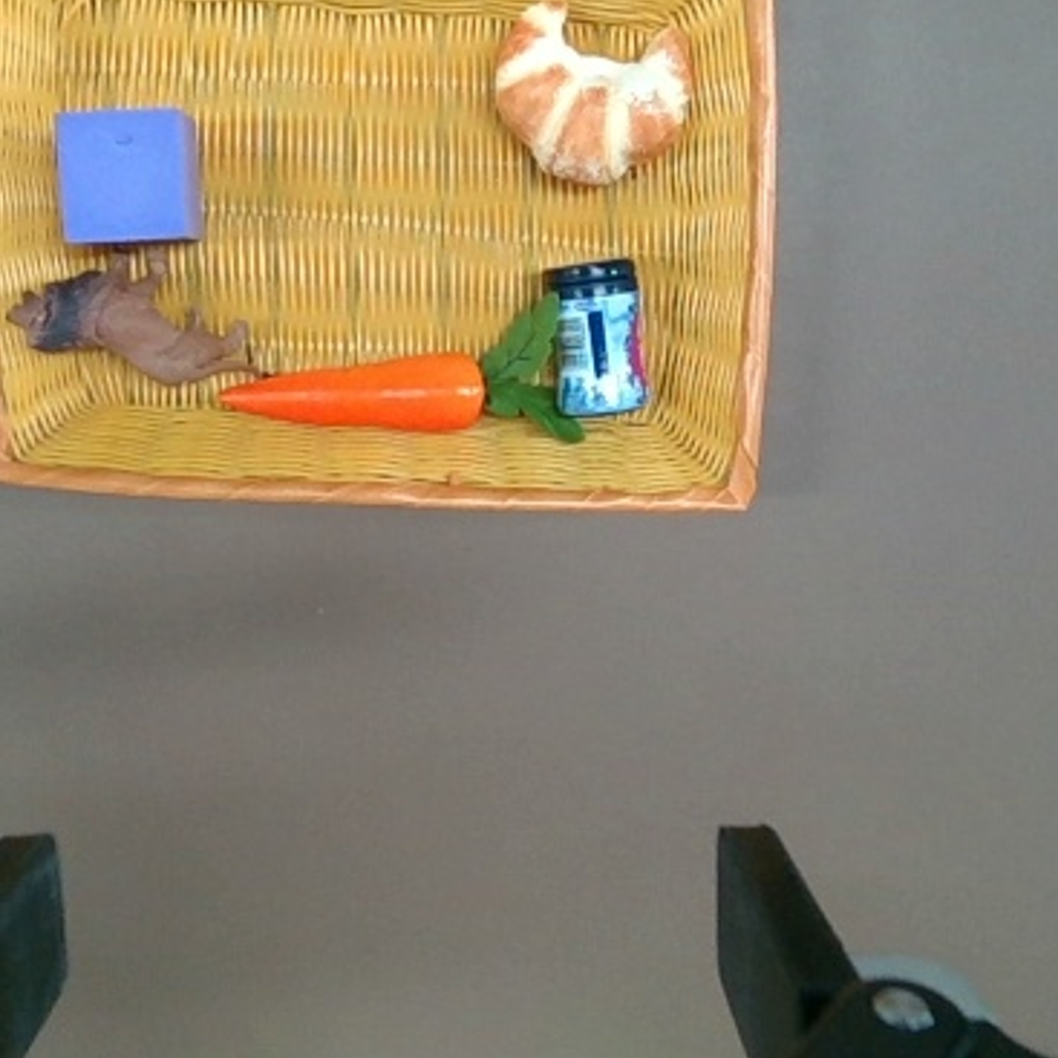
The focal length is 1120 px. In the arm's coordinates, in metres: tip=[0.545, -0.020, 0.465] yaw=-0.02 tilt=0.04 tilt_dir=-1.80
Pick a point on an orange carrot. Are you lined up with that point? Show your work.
Orange carrot: pixel (433, 390)
Spot straight below the gripper: (444, 428)
Error right in the picture ≈ -0.005 m
Error up in the picture ≈ 0.021 m
Picture right, in the arm's axes = (cos(yaw), sin(yaw)) = (cos(-0.02), sin(-0.02)) = (1.000, -0.020)
Picture up, in the arm's axes = (-sin(yaw), cos(yaw)) = (0.020, 1.000)
Move = error right × picture right + error up × picture up = -0.005 × (1.000, -0.020) + 0.021 × (0.020, 1.000) = (-0.005, 0.021) m
Goal = tip + move = (0.545, -0.020) + (-0.005, 0.021) = (0.540, 0.001) m
Distance to move = √((-0.005)² + 0.021²) = 0.022 m
Lined up (within 0.02 m)? 0.022 ≥ 0.02, so no
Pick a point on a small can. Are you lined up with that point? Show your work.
Small can: pixel (598, 292)
Spot straight below the gripper: (444, 428)
Error right in the picture ≈ 0.079 m
Error up in the picture ≈ 0.071 m
Picture right, in the arm's axes = (cos(yaw), sin(yaw)) = (cos(-0.02), sin(-0.02)) = (1.000, -0.020)
Picture up, in the arm's axes = (-sin(yaw), cos(yaw)) = (0.020, 1.000)
Move = error right × picture right + error up × picture up = 0.079 × (1.000, -0.020) + 0.071 × (0.020, 1.000) = (0.080, 0.069) m
Goal = tip + move = (0.545, -0.020) + (0.080, 0.069) = (0.625, 0.049) m
Distance to move = √(0.080² + 0.069²) = 0.106 m
Lined up (within 0.02 m)? 0.106 ≥ 0.02, so no
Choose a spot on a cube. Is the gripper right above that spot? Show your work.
Cube: pixel (125, 159)
Spot straight below the gripper: (444, 428)
Error right in the picture ≈ -0.151 m
Error up in the picture ≈ 0.138 m
Picture right, in the arm's axes = (cos(yaw), sin(yaw)) = (cos(-0.02), sin(-0.02)) = (1.000, -0.020)
Picture up, in the arm's axes = (-sin(yaw), cos(yaw)) = (0.020, 1.000)
Move = error right × picture right + error up × picture up = -0.151 × (1.000, -0.020) + 0.138 × (0.020, 1.000) = (-0.148, 0.141) m
Goal = tip + move = (0.545, -0.020) + (-0.148, 0.141) = (0.397, 0.121) m
Distance to move = √((-0.148)² + 0.141²) = 0.204 m
Lined up (within 0.02 m)? 0.204 ≥ 0.02, so no
